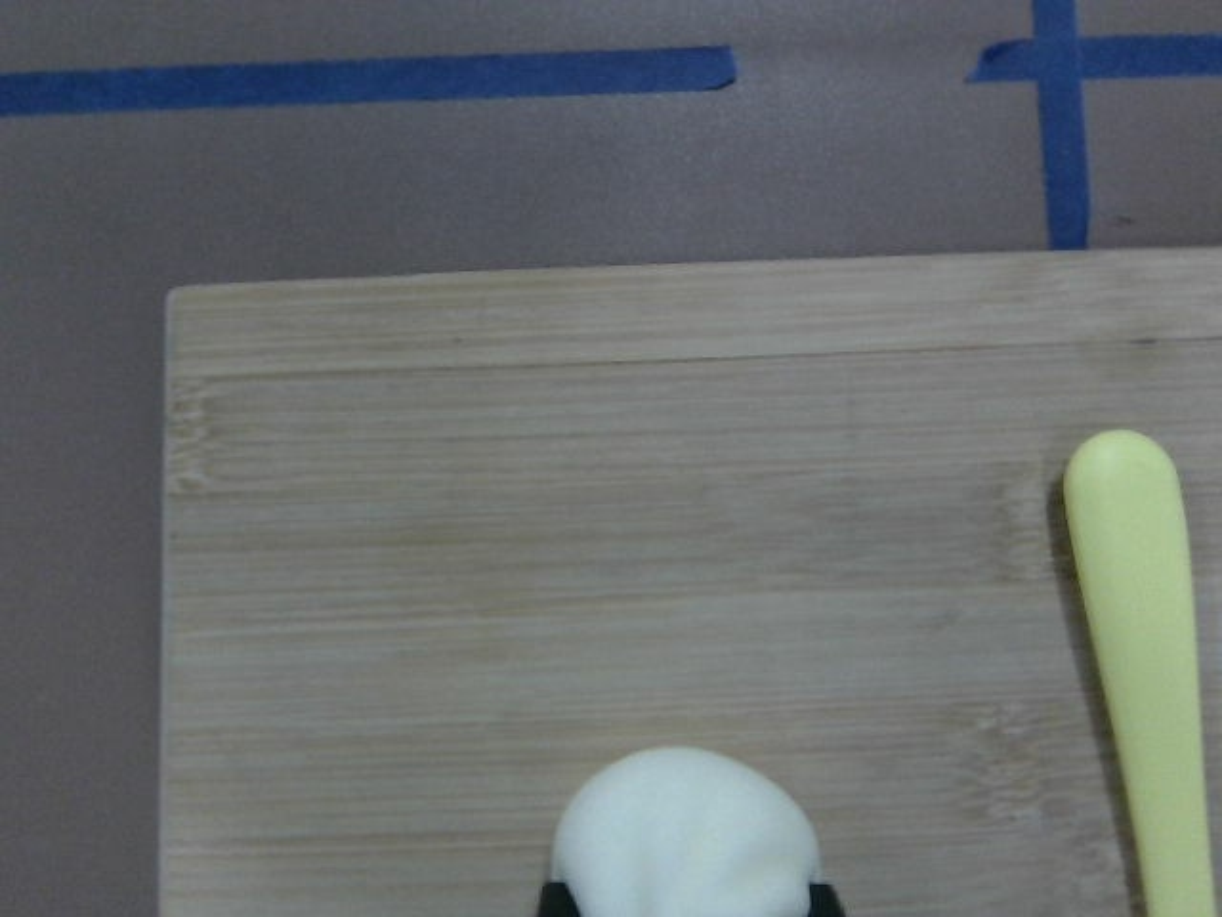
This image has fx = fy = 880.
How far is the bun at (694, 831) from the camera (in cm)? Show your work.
True span ≈ 4.6 cm
Opposite edges: (556, 831), (814, 831)
Span in pixels = 814 - 556 = 258 px
Distance = focal length × true span / span in pixels = 880 × 4.6 / 258 = 15.7 cm
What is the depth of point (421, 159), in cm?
19.2
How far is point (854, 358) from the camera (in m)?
0.172
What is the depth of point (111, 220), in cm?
19.1
